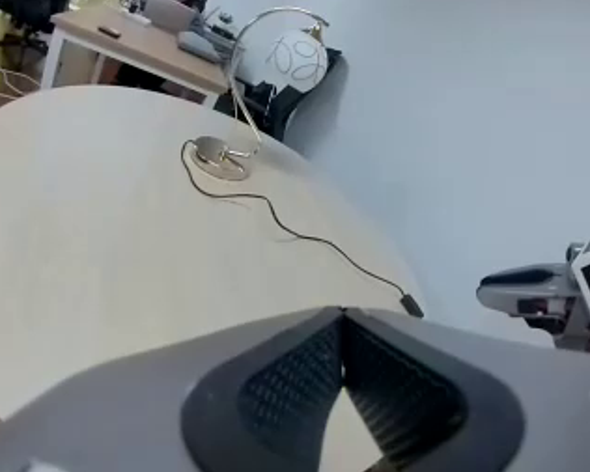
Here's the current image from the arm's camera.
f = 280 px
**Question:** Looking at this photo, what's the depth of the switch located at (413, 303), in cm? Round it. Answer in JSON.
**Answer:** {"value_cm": 57}

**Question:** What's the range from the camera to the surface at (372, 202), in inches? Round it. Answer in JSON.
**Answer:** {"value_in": 51}

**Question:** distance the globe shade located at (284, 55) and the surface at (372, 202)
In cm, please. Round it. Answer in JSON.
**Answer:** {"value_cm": 93}

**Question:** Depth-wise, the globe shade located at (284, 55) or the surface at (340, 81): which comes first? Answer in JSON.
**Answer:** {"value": "globe shade located at (284, 55)"}

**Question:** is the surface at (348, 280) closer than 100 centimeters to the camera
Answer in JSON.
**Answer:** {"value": true}

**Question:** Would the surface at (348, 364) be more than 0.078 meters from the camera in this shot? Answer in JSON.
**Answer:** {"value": true}

